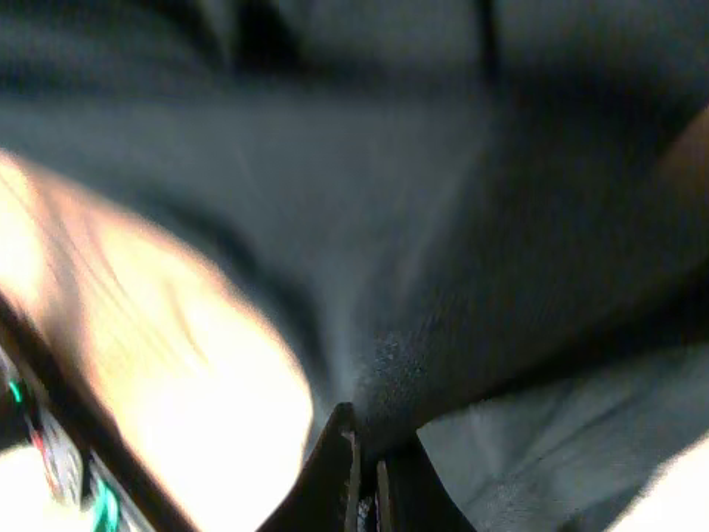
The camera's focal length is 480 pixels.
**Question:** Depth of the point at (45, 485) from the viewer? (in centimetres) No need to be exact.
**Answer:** 42 cm

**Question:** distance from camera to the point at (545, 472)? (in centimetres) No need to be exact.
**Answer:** 17 cm

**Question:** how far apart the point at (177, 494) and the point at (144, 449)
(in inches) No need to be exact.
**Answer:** 2 in

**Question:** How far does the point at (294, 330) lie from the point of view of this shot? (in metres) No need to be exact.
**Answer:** 0.25 m

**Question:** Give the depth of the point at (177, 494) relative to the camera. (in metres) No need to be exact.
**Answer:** 0.35 m

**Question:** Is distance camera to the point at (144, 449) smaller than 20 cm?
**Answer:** nope

